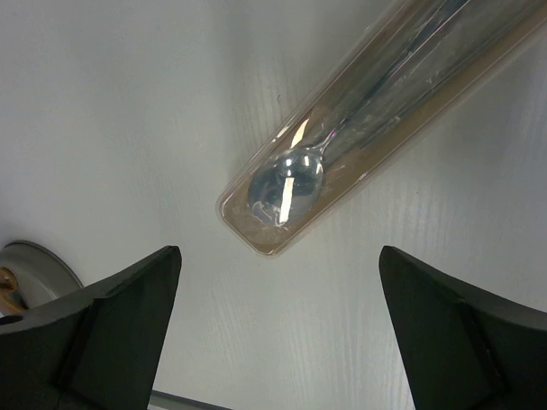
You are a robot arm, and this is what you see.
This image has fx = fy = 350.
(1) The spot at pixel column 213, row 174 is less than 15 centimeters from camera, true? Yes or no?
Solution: No.
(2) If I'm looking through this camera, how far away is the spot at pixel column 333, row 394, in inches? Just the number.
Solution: 11.0
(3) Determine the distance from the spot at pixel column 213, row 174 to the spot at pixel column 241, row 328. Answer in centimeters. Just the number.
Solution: 13.1
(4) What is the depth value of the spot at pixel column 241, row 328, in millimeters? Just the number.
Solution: 284
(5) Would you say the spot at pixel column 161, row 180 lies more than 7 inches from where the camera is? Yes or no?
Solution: Yes.
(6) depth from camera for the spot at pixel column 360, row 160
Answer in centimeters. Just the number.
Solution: 18.1
